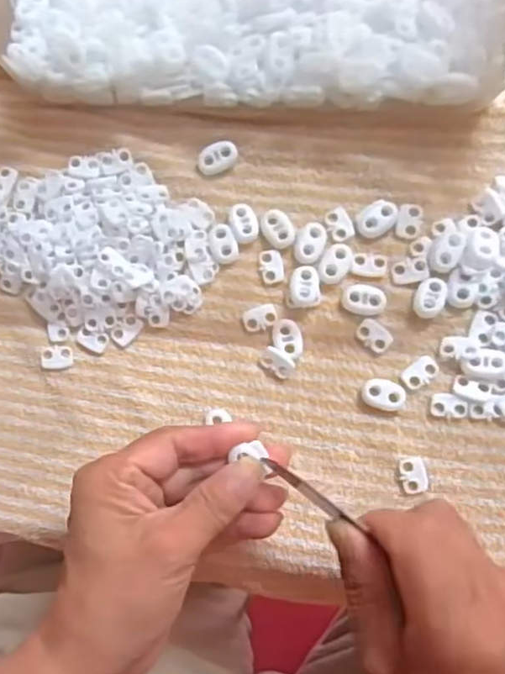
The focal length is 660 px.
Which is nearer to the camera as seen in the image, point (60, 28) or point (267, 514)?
point (267, 514)

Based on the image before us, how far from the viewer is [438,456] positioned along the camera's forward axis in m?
0.36

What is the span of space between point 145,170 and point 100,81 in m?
0.05

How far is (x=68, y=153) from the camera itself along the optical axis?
15.07 inches

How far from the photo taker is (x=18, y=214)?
373mm

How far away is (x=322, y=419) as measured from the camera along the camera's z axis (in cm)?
36.1

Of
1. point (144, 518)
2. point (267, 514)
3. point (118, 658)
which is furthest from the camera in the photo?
point (267, 514)

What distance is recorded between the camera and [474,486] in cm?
35.6

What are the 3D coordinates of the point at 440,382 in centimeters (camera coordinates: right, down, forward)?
(9.5, 2.6, 36.3)

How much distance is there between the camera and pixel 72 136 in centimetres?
38.5

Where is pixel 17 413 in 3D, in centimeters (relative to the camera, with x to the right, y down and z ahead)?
(-13.4, 4.3, 35.4)

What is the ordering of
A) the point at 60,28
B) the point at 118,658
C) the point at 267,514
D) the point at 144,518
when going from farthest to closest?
1. the point at 60,28
2. the point at 267,514
3. the point at 144,518
4. the point at 118,658

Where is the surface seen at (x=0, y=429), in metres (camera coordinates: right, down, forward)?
(-0.144, 0.052, 0.352)

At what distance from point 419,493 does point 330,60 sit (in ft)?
0.74

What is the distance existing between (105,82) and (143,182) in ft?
0.18

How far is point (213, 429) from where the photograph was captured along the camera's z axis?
0.31 m

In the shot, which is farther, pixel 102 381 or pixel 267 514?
pixel 102 381

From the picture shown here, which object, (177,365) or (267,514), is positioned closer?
(267,514)

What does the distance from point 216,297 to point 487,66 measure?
172 millimetres

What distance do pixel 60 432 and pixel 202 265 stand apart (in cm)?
12.2

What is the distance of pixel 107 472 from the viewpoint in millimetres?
290

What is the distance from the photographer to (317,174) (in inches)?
15.25

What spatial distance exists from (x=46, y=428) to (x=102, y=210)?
0.413 ft
